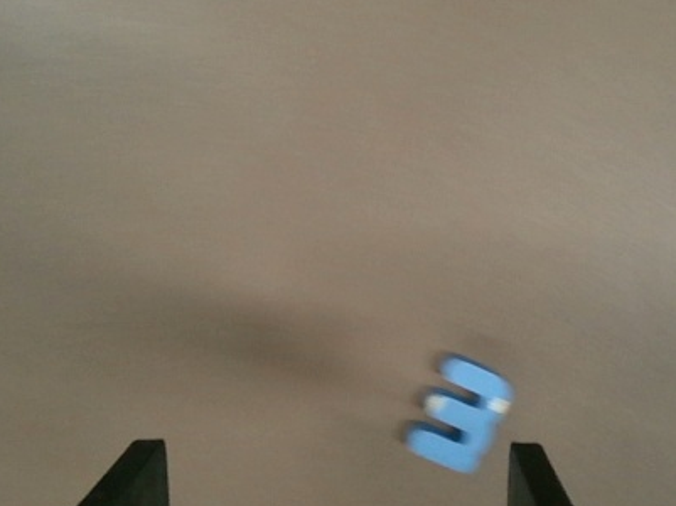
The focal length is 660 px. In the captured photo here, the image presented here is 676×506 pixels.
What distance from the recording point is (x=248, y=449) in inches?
8.94

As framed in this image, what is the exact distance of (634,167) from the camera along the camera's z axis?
0.692ft

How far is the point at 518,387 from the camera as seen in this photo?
0.731 feet

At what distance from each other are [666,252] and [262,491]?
16.1 centimetres

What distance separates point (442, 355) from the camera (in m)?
0.221

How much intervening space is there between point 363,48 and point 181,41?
0.188ft

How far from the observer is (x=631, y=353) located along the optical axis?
22.1cm

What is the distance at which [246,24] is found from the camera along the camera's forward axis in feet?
0.673

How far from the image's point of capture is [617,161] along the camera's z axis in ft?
0.691

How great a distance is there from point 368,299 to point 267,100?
0.073 metres

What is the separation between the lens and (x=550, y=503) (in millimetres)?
123

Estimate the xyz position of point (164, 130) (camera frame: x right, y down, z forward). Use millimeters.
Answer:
(-55, -39, 211)

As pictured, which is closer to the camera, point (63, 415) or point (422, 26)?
point (422, 26)

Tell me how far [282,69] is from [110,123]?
0.188 feet

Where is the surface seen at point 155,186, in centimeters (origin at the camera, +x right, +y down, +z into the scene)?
(-5.8, -2.2, 21.3)

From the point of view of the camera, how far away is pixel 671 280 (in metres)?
0.217

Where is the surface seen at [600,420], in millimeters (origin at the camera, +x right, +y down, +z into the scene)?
(92, 59, 225)

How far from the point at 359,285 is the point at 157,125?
0.083m

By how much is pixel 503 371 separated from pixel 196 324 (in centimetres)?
10.5
